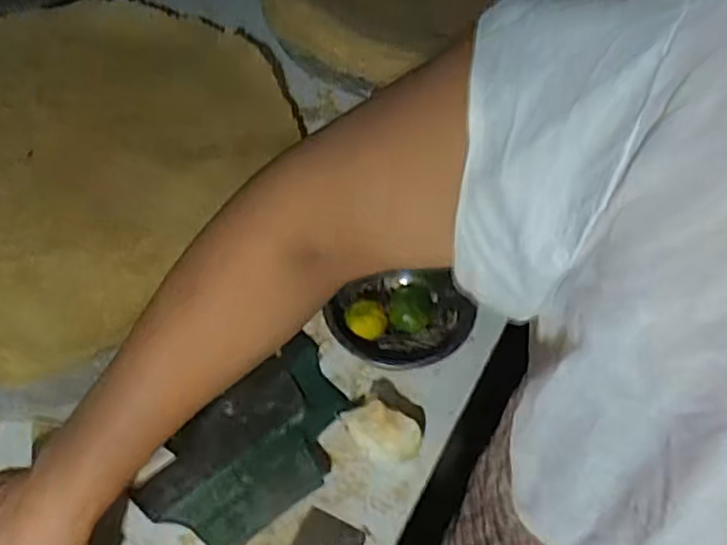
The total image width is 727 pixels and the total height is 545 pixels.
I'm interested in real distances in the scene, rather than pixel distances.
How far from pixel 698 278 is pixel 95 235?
29.63 inches

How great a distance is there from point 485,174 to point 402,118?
0.234ft

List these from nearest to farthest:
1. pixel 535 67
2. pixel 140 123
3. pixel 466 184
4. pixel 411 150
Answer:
pixel 535 67, pixel 466 184, pixel 411 150, pixel 140 123

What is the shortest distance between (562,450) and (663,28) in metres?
0.174

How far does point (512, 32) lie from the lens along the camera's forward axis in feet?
0.713

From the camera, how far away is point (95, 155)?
2.965ft

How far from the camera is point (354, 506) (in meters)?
0.663

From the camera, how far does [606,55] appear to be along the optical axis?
0.185 metres

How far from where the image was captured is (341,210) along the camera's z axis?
0.313 metres

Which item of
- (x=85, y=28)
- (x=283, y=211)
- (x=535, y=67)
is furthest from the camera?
(x=85, y=28)

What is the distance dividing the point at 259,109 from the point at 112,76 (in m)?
0.255

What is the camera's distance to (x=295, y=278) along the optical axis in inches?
14.06

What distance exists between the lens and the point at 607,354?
235 millimetres

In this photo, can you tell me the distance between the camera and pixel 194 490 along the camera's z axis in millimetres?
654

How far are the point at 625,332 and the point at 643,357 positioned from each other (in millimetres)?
11

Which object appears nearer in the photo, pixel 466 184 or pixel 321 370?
pixel 466 184

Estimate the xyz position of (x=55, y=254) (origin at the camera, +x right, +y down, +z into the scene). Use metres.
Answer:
(-0.375, -0.021, 0.790)

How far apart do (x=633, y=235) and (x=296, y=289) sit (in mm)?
199

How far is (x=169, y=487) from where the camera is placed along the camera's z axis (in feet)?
2.181

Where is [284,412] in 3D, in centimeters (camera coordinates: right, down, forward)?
(-8.6, 15.2, 71.9)

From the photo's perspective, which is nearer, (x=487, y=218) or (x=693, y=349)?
(x=693, y=349)

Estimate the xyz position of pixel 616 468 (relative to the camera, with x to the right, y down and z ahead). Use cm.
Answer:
(9.5, 7.4, 25.6)

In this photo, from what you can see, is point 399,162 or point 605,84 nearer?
point 605,84
